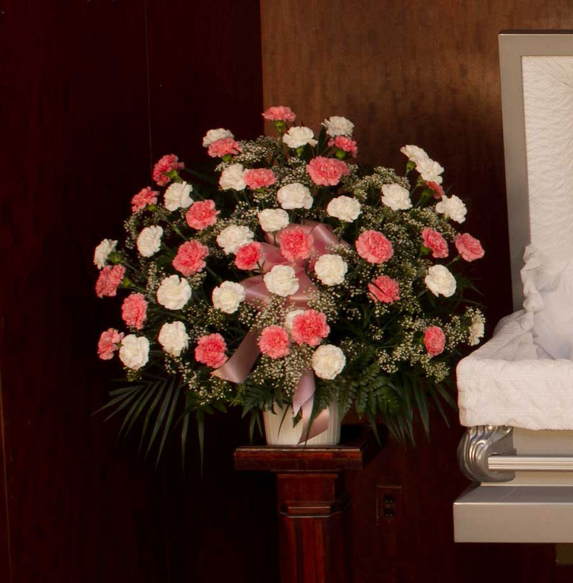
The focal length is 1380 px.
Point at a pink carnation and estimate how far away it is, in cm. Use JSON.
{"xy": [326, 171], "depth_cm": 269.7}
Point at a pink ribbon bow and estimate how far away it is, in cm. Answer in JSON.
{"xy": [301, 299], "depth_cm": 262.6}
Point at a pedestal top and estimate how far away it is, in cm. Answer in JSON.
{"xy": [314, 457], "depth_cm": 265.0}
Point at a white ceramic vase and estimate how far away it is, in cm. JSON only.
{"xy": [297, 430], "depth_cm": 267.5}
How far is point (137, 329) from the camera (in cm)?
266.8
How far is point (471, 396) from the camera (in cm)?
239.6
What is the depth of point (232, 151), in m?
2.789
